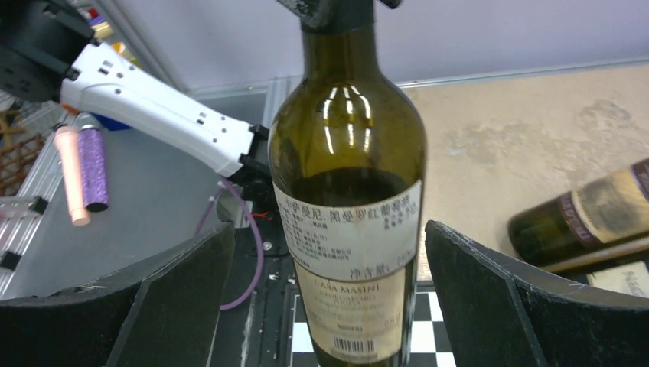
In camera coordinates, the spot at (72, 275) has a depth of 54.7 cm.
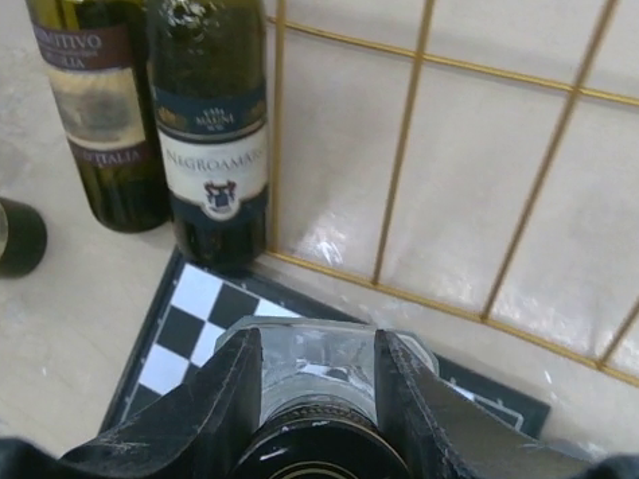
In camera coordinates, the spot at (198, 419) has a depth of 9.1 cm.
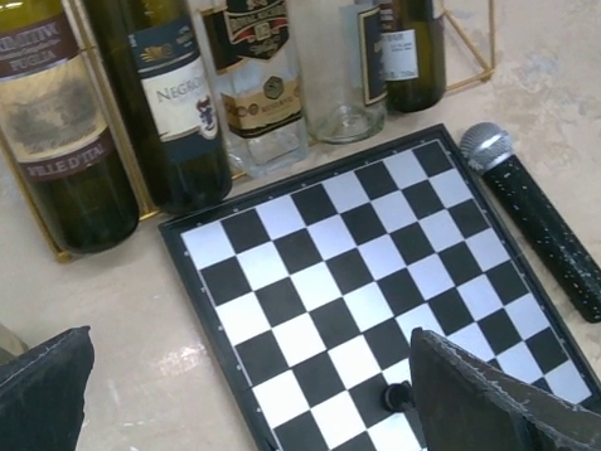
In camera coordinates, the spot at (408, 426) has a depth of 44.8 cm.
